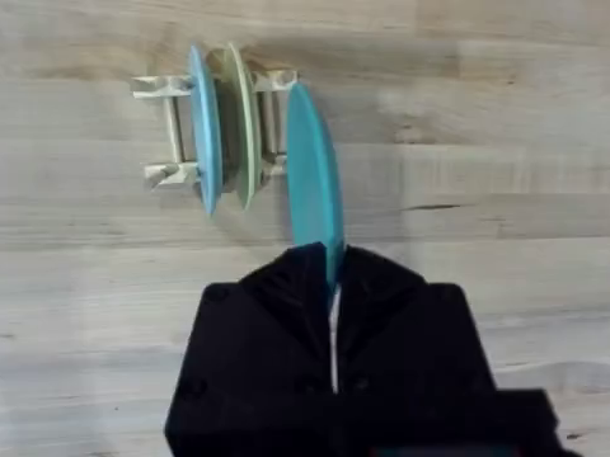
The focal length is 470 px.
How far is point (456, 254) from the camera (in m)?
0.45
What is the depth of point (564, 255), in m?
0.47
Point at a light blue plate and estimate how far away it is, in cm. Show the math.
Location: (202, 93)
Opposite edges: (197, 47), (215, 207)
Size in the image = sqrt((215 - 197)^2 + (207 - 47)^2) = 161 px
Physical size ≈ 10.0 cm
Distance = focal length * physical size / size in the image = 470 * 10.0 / 161 = 29.2 cm
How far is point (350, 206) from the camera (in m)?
0.42
